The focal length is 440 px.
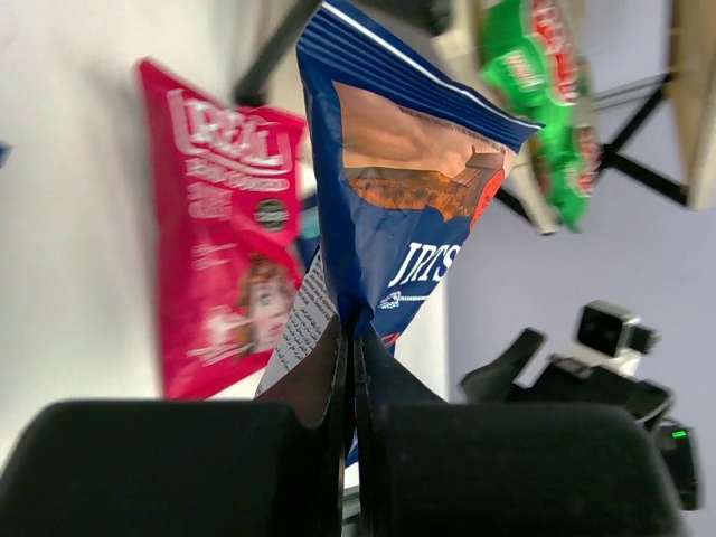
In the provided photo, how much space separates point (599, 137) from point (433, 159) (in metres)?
0.933

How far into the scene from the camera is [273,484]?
32 mm

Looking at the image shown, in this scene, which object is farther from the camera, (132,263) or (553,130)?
(553,130)

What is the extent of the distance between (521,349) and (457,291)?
58.5 centimetres

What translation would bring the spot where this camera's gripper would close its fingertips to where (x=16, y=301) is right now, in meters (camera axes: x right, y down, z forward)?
(-0.210, -0.001, 0.116)

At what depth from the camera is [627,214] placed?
826 mm

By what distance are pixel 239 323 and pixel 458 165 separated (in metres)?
0.270

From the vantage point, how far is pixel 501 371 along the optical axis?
0.357 metres

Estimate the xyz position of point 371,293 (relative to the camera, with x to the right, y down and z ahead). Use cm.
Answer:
(0.3, 0.6, 12.3)

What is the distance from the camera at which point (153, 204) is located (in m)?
0.354

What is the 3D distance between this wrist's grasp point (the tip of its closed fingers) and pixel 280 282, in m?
0.267

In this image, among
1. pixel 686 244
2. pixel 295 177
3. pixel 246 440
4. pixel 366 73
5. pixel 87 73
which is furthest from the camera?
pixel 686 244

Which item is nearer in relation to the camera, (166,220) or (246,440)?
(246,440)

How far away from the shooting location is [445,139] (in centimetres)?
13.2

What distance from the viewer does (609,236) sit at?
2.735ft

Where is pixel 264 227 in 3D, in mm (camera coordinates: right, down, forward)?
(-87, -41, 401)

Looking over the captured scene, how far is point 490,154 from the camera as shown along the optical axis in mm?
149

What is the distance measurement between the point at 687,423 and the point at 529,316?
30.3 centimetres

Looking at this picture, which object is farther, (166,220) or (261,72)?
(261,72)

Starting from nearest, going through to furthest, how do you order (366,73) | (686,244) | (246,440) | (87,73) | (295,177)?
(246,440) < (366,73) < (87,73) < (295,177) < (686,244)

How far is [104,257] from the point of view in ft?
1.032

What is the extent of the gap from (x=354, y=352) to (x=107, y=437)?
79 millimetres

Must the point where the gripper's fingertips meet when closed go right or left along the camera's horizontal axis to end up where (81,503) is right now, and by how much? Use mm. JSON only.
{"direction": "left", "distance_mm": 17}

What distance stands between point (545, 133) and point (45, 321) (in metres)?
0.466

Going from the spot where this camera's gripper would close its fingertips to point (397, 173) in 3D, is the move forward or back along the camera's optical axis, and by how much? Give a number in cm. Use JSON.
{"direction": "back", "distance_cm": 2.9}

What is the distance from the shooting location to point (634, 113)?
2.335 ft

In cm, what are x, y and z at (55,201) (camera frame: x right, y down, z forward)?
(-20.5, -4.8, 29.1)
